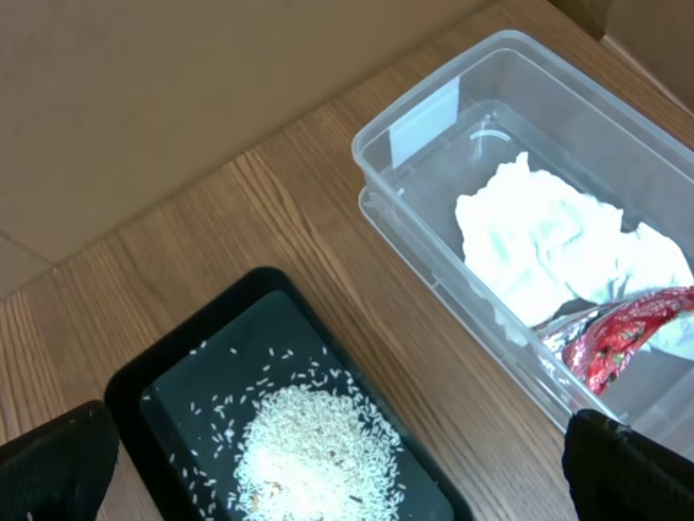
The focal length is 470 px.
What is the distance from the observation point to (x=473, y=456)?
0.380 m

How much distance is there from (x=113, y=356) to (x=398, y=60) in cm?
43.7

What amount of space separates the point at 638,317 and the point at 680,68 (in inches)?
11.03

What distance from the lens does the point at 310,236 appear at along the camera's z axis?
1.534ft

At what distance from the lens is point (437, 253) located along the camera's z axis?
14.65 inches

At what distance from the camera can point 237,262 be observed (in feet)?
1.525

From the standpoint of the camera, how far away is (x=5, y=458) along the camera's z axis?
0.220 feet

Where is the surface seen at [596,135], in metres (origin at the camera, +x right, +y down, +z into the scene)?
(0.214, -0.107, 0.402)

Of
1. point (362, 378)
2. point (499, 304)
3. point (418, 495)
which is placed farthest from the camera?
point (362, 378)

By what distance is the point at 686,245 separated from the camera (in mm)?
397

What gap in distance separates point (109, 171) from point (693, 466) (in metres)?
0.464

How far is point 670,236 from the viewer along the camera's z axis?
0.406 metres

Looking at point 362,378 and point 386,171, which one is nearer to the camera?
point 362,378

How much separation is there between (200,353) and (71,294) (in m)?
0.159

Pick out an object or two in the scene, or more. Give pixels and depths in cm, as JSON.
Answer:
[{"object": "tub", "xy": [573, 261], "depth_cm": 40.9}]

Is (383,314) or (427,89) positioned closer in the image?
(427,89)

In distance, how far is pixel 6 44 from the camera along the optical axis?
0.985ft

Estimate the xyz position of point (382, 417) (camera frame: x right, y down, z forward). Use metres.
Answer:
(0.030, 0.132, 0.395)
